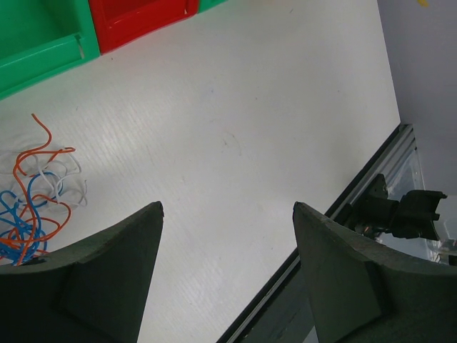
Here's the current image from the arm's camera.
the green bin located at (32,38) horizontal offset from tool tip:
171 millimeters left
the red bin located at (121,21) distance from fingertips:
204 millimeters
